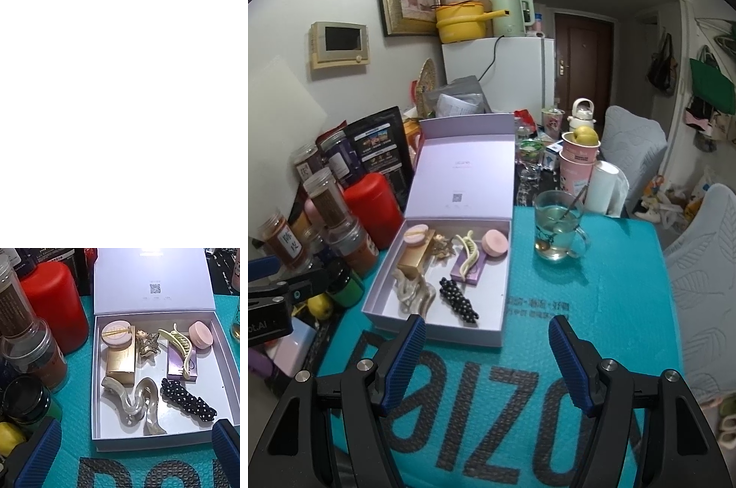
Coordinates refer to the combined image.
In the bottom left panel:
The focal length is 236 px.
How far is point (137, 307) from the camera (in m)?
0.407
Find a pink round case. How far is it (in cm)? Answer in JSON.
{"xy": [201, 334], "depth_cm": 40.0}
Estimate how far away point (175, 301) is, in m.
0.410
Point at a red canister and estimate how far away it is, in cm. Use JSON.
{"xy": [55, 304], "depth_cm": 33.9}
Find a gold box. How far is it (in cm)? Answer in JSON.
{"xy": [121, 361], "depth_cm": 36.8}
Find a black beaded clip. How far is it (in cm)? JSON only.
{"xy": [187, 401], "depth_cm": 34.6}
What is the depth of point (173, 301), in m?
0.410
